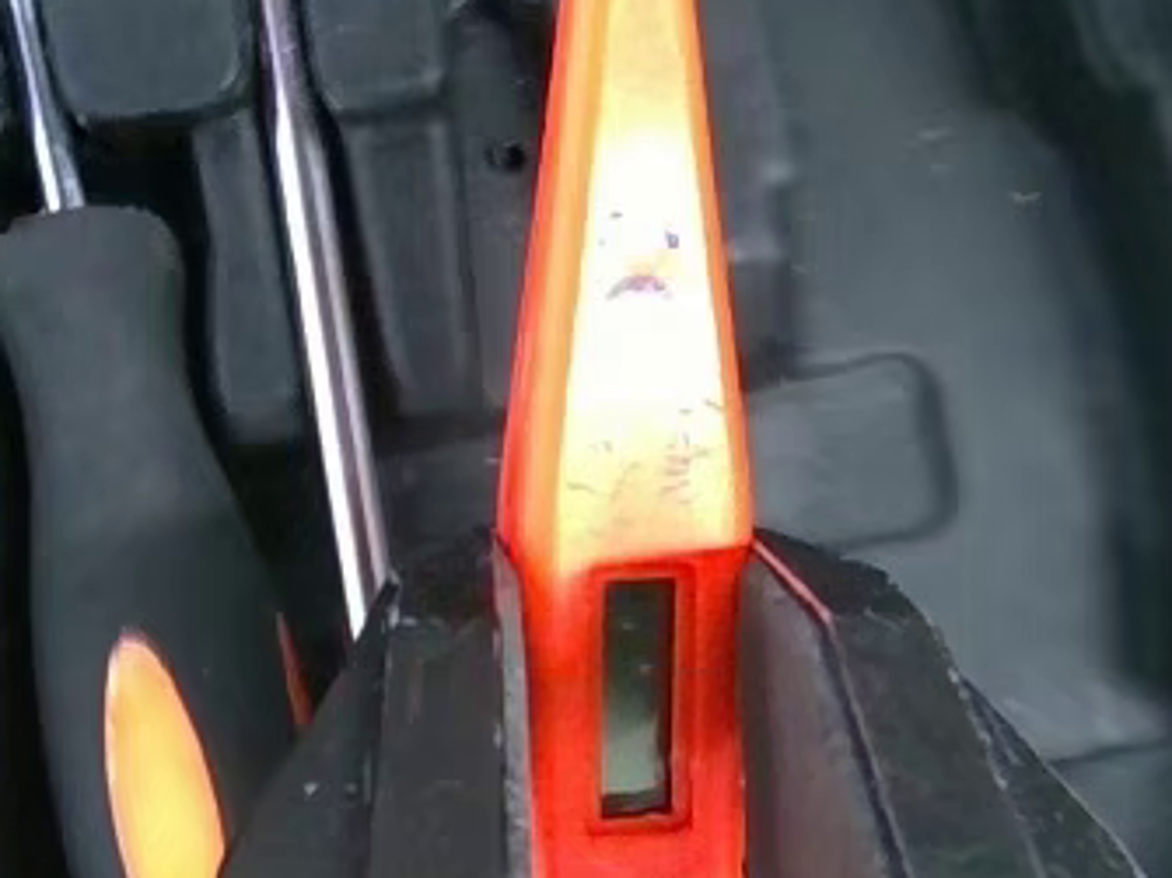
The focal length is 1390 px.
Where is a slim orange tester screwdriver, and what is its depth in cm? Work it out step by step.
Position in the image: (624, 445)
Endpoints: (503, 477), (748, 466)
Span in pixels = √((748 - 503)² + (477 - 466)²) = 245 px
Physical span ≈ 1.6 cm
Depth = focal length × physical span / span in pixels = 1390 × 1.6 / 245 = 9.1 cm
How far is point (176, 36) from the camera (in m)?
0.124
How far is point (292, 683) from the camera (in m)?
0.125
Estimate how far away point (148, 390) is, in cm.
12.2
